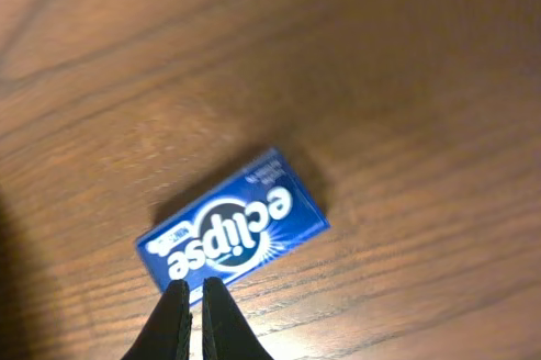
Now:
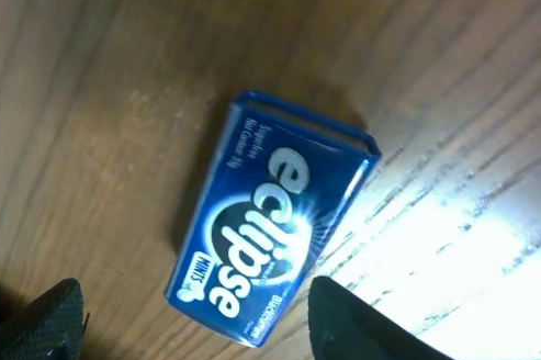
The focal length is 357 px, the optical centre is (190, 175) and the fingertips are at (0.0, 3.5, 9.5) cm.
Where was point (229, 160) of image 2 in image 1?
[248, 176]
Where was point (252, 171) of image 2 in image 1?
[257, 191]
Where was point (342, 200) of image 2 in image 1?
[297, 237]
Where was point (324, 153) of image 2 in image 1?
[304, 205]
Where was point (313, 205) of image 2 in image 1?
[278, 231]
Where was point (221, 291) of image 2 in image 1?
[180, 256]
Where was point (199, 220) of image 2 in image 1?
[203, 201]
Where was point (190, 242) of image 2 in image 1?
[186, 211]
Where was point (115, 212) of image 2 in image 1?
[132, 170]
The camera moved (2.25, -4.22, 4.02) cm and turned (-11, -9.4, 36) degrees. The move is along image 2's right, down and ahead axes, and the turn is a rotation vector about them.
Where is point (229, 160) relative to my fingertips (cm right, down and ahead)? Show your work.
Match in image 1: (248, 176)
Lens distortion: small
Without the rotation = (248, 176) rotated by (11, 9.4, -36) degrees = (276, 54)
Parallax in y = 54 - 160 = -106 px
Pixels from centre = 54 - 175 = -121 px
Depth = (focal length · move down - pixels from centre · move ahead) / parallax = (357 · (-4.22) - (-121) · 4.02) / (-106) = (-1506.54 - (-486.42)) / (-106) = -1020.12 / (-106) = 9.6 cm
Right of the camera = (x - centre x) · depth / focal length = (229 - 190) · 9.6 / 357 = 1.0 cm
Down from the camera = (y - centre y) · depth / focal length = (160 - 175) · 9.6 / 357 = -0.4 cm
From the fingertips = (right, down, depth) - fingertips = (1.0, -0.4, 9.6) - (0.0, 3.5, 9.5) = (1.0, -3.9, 0.1) cm
Between the fingers? no
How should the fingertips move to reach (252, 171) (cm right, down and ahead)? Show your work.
Match in image 1: (257, 191)
Lens distortion: small
Without the rotation = (257, 191) rotated by (11, 9.4, -36) degrees = (293, 61)
Parallax in y = 61 - 171 = -110 px
Pixels from centre = 61 - 175 = -114 px
Depth = (focal length · move down - pixels from centre · move ahead) / parallax = (357 · (-4.22) - (-114) · 4.02) / (-110) = (-1506.54 - (-458.28)) / (-110) = -1048.26 / (-110) = 9.5 cm
Right of the camera = (x - centre x) · depth / focal length = (252 - 190) · 9.5 / 357 = 1.6 cm
Down from the camera = (y - centre y) · depth / focal length = (171 - 175) · 9.5 / 357 = -0.1 cm
From the fingertips = (right, down, depth) - fingertips = (1.6, -0.1, 9.5) - (0.0, 3.5, 9.5) = (1.6, -3.6, 0.0) cm
Between the fingers? no
